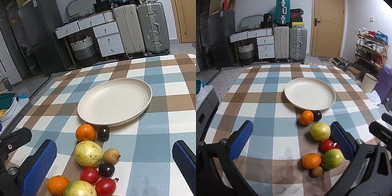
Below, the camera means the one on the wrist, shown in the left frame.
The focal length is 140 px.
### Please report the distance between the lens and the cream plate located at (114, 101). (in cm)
38.5 centimeters.

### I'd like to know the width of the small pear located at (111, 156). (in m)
0.028 meters.

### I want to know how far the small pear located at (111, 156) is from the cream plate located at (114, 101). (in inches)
7.3 inches.

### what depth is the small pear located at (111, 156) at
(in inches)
8.8 inches.

